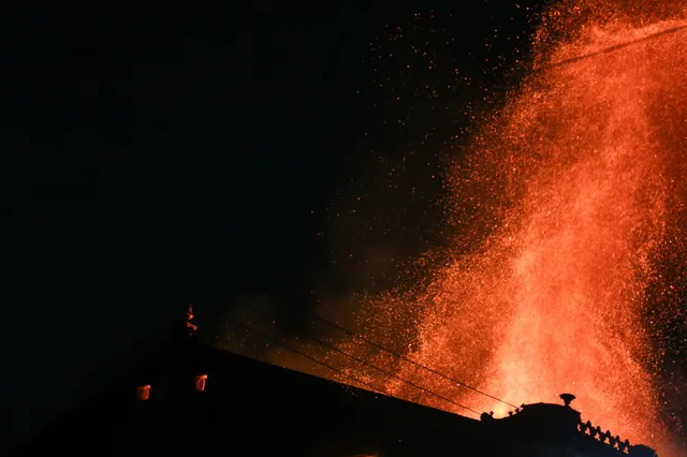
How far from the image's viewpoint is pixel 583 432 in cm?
1732

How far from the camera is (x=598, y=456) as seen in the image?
1743cm

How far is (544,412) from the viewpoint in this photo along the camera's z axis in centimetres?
1726

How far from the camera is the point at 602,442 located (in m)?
17.8

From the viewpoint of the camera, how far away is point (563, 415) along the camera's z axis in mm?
17210

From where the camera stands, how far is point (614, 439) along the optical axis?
18.2m

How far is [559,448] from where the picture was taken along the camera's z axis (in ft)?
55.5
